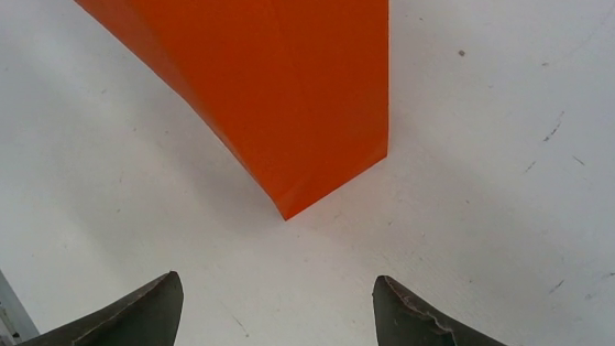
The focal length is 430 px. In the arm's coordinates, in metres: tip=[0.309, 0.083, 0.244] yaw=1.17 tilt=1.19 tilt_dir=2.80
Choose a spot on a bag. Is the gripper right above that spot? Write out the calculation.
Bag: at (274, 50)
Spot straight below the gripper: (331, 335)
Offset right in the picture: about -0.010 m
Offset up in the picture: about 0.123 m
Picture right, in the arm's axes = (cos(yaw), sin(yaw)) = (cos(1.17), sin(1.17)) = (0.390, 0.921)
Picture up, in the arm's axes = (-sin(yaw), cos(yaw)) = (-0.921, 0.390)
Move = offset right * picture right + offset up * picture up = -0.010 * (0.390, 0.921) + 0.123 * (-0.921, 0.390) = (-0.117, 0.039) m
Target = tip + move = (0.309, 0.083) + (-0.117, 0.039) = (0.192, 0.122) m
Distance to move = sqrt((-0.117)^2 + 0.039^2) = 0.123 m
Lined up (within 0.02 m)? 0.123 >= 0.02, so no
